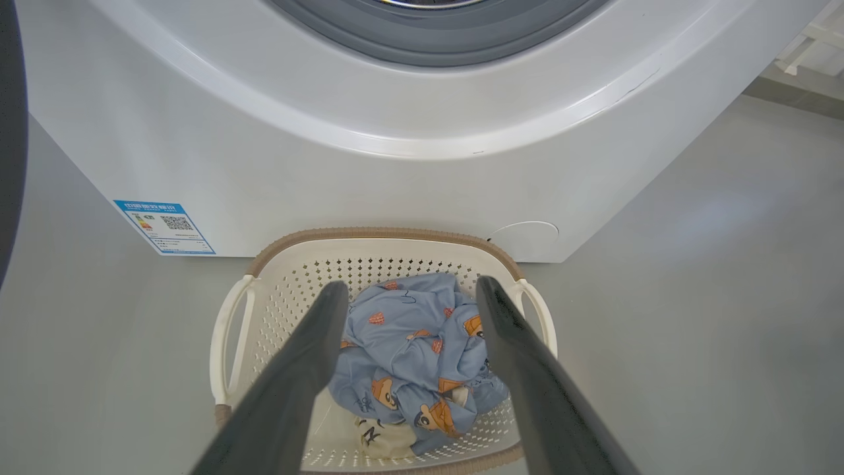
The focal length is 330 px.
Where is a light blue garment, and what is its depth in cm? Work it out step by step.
Location: (411, 355)
Edge pixels: (379, 283), (439, 446)
Size in the image = √((439 − 379)² + (446 − 283)²) = 174 px
Actual size ≈ 17.7 cm
Distance from the camera = focal length × actual size / size in the image = 330 × 17.7 / 174 = 33.6 cm
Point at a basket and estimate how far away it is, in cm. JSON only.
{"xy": [361, 256], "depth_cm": 36.8}
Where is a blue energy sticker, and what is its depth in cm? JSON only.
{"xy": [162, 221], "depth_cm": 33.9}
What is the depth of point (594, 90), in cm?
26.4
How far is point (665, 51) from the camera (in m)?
0.24
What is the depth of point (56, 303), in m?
0.36
